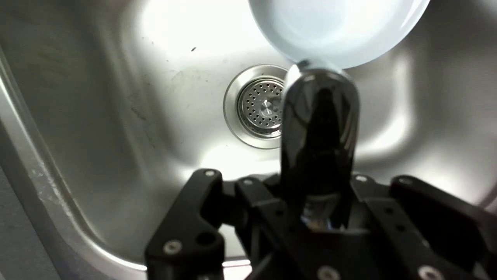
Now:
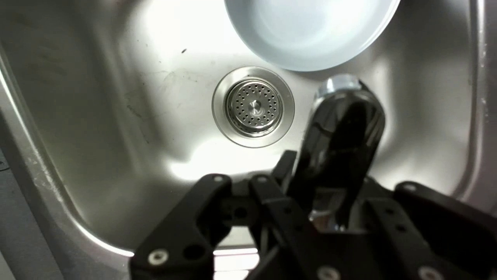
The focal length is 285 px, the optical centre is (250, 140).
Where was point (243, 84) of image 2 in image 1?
[255, 83]
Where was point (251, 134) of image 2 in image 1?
[264, 135]
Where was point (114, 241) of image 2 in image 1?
[129, 256]
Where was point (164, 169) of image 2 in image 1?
[173, 175]
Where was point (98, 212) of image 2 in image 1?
[109, 225]
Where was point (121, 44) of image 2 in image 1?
[124, 43]
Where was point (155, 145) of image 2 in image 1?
[163, 150]
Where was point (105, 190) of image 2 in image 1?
[114, 200]
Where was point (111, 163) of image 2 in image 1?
[118, 171]
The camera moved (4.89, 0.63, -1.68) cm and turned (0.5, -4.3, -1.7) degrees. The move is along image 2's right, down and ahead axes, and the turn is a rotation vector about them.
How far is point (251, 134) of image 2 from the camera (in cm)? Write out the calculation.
In image 1: (264, 135)
Lens distortion: small
With the camera's turn undone = (264, 135) rotated by (-0.5, 4.3, 1.7) degrees = (286, 138)
Shift in x = 286 − 251 = 35 px
Pixels from centre = 286 − 250 = 36 px
Depth = (focal length × move right − pixels from centre × move ahead) / shift = (285 × 4.89 − 36 × (-1.68)) / 35 = (1393.65 − (-60.48)) / 35 = 1454.13 / 35 = 41.5 cm
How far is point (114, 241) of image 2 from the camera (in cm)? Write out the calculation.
In image 1: (129, 256)
Lens distortion: small
With the camera's turn undone = (129, 256) rotated by (-0.5, 4.3, 1.7) degrees = (150, 252)
Shift in x = 150 − 114 = 36 px
Pixels from centre = 150 − 250 = -100 px
Depth = (focal length × move right − pixels from centre × move ahead) / shift = (285 × 4.89 − (-100) × (-1.68)) / 36 = (1393.65 − 168) / 36 = 1225.65 / 36 = 34.0 cm
